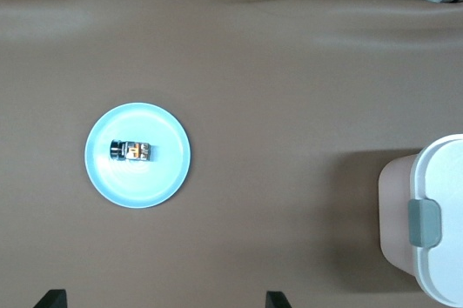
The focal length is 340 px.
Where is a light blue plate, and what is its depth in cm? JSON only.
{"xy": [138, 190], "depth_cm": 60.8}
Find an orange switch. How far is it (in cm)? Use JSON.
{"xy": [133, 151], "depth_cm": 57.4}
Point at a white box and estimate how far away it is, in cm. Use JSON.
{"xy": [439, 188], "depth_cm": 45.1}
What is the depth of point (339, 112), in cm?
60.8
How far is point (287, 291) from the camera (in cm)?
60.7
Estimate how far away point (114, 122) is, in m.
0.61
